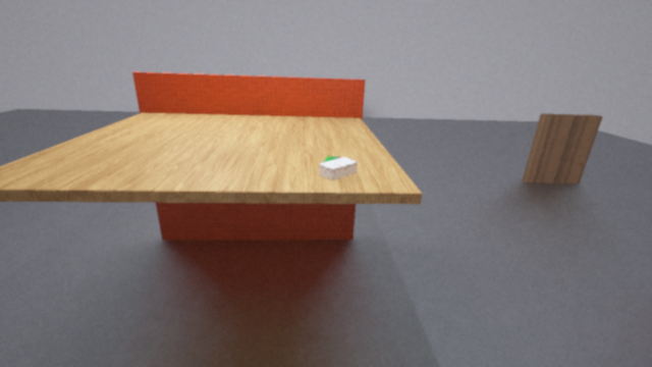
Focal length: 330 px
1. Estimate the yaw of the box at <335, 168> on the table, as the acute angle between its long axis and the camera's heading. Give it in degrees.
46 deg
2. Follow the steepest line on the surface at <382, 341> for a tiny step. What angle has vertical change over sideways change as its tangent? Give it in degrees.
0 deg
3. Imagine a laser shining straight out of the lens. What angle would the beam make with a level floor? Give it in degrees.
22 deg
